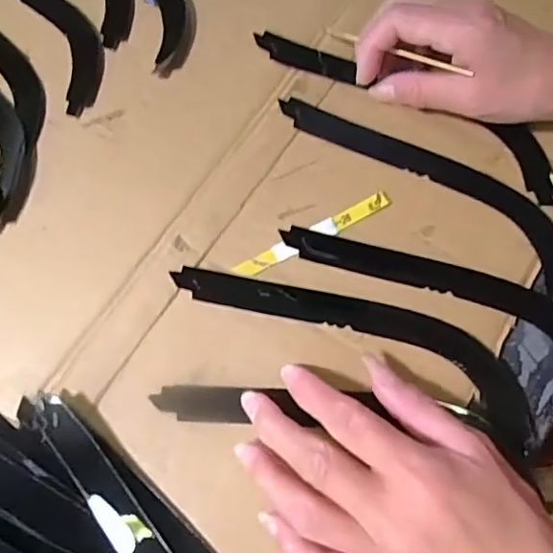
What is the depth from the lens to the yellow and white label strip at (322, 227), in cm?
31.5
